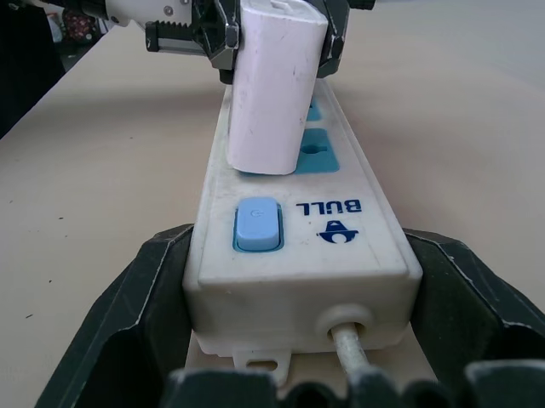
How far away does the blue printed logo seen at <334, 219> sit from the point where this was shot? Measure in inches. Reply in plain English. The estimated depth of the blue printed logo seen at <334, 219> from the camera is 4in.
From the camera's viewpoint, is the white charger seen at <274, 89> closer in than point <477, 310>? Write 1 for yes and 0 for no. 0
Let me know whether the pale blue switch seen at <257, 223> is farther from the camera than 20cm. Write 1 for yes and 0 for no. 0
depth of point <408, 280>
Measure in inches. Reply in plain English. The distance between the lens and point <408, 280> is 3in.
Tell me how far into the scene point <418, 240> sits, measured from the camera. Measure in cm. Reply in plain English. From the viewpoint of this photo, point <418, 240> is 8cm away.
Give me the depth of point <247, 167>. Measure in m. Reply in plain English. Seen from the camera, point <247, 167> lies at a depth of 0.11m.
